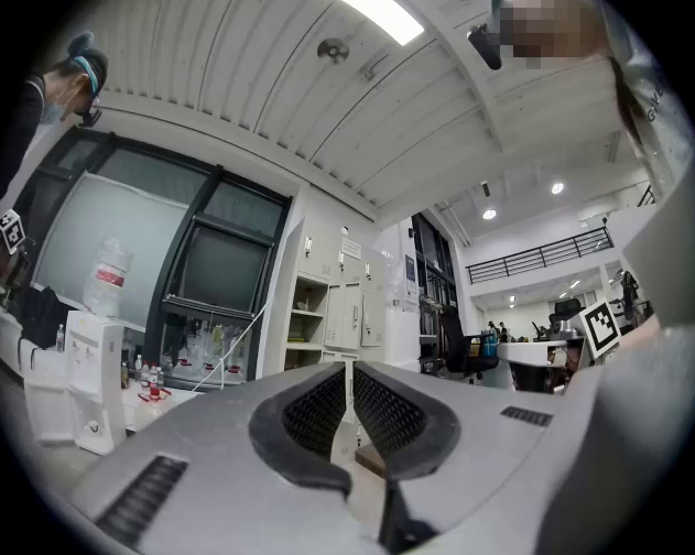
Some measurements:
### Let me know the depth of point x=441, y=206.
4.9 meters

### Out of point x=369, y=295 and point x=301, y=274, which is closer in?
point x=301, y=274

### Would point x=477, y=189 be farther from the viewpoint than point x=359, y=246?
yep

### depth of point x=495, y=219
4.9 meters

